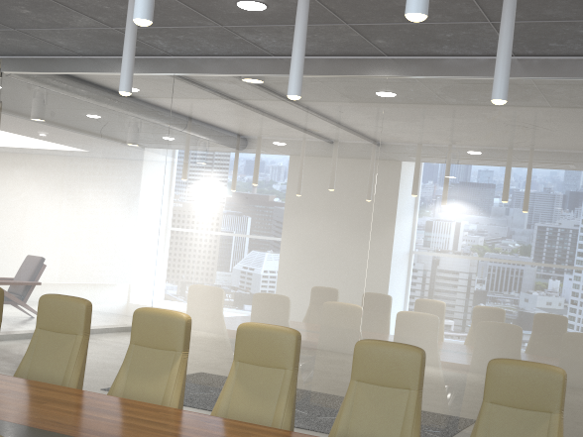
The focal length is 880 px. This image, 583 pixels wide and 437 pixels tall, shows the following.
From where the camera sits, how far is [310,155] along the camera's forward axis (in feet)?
24.2

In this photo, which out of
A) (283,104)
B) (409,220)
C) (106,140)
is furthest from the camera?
(106,140)

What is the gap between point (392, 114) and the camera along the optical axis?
7.11 metres

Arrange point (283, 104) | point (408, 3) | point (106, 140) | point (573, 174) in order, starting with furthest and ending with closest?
1. point (106, 140)
2. point (283, 104)
3. point (573, 174)
4. point (408, 3)

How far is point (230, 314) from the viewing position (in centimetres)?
757

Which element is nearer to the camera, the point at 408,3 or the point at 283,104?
the point at 408,3

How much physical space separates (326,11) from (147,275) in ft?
10.3

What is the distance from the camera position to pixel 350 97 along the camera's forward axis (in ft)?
23.9

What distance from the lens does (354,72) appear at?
7242 mm

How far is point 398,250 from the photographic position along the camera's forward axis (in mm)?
7006

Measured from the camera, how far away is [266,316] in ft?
24.4

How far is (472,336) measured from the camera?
671 centimetres

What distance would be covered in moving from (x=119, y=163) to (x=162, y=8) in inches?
84.8

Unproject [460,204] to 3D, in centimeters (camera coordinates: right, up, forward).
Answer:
(130, 10, 683)

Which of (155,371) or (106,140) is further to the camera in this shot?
(106,140)

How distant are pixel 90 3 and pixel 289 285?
2.72 meters

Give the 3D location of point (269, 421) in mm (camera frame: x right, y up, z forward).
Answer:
(-137, -1244, 5312)

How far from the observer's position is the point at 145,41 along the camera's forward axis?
7.46 m

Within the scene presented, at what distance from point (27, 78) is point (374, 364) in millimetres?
5161

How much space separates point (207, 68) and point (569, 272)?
3.52 metres

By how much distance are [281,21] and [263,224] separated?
6.06 feet

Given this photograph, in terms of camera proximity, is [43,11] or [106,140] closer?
[43,11]

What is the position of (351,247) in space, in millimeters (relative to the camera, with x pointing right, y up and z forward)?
(488, -236, 7168)
